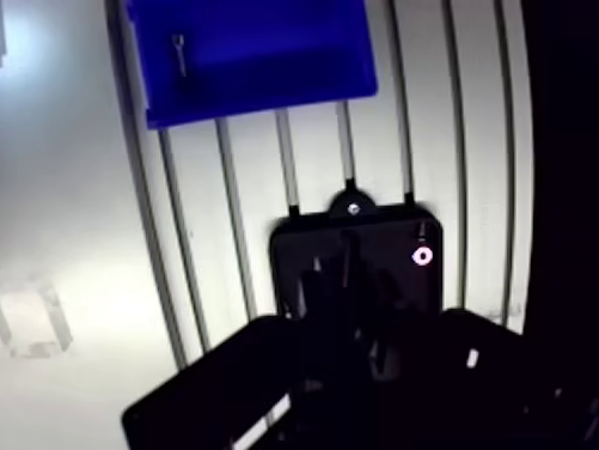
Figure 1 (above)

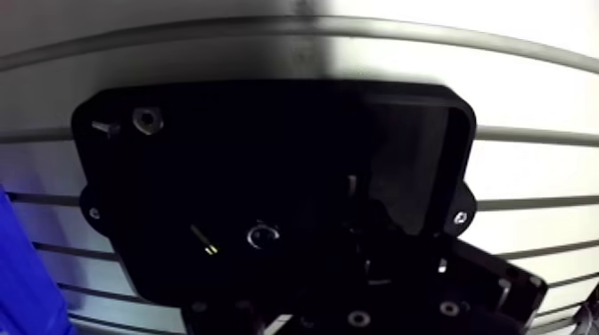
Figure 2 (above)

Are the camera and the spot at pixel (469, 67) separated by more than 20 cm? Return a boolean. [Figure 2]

false

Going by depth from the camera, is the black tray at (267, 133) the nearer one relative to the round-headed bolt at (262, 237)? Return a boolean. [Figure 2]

true

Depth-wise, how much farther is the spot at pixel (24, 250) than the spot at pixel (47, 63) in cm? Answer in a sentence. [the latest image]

From the viewpoint, the spot at pixel (24, 250) is farther than the spot at pixel (47, 63) by approximately 6.4 cm.

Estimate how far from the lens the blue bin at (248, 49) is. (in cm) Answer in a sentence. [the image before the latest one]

The distance from the camera to the blue bin at (248, 49) comes out to 34.6 cm.

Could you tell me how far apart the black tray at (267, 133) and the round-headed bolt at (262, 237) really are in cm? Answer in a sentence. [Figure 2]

From the black tray at (267, 133) to the round-headed bolt at (262, 237) it is 6.1 cm.

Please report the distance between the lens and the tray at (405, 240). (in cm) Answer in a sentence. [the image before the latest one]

The camera sees the tray at (405, 240) at a depth of 39.2 cm.

